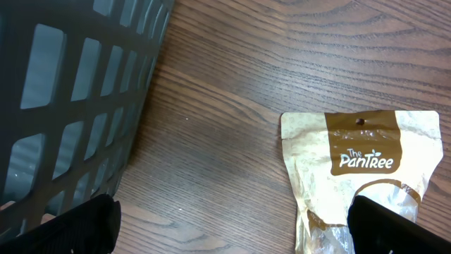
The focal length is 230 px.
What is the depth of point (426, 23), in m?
0.214
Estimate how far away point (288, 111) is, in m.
0.235
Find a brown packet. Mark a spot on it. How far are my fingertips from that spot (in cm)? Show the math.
Where the fingertips would meet: at (224, 208), depth ~ 9.5 cm
Brown packet: at (367, 154), depth ~ 21.7 cm
Forward = object depth - fingertip depth = 21.7 - 9.5 = 12.2 cm
Right of the fingertips ~ 13.5 cm
Down from the fingertips ~ -0.9 cm
Straight-line distance = sqrt(forward**2 + right**2 + down**2) = sqrt(12.2**2 + 13.5**2 + (-0.9)**2) = 18.2 cm
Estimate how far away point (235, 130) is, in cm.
24.2
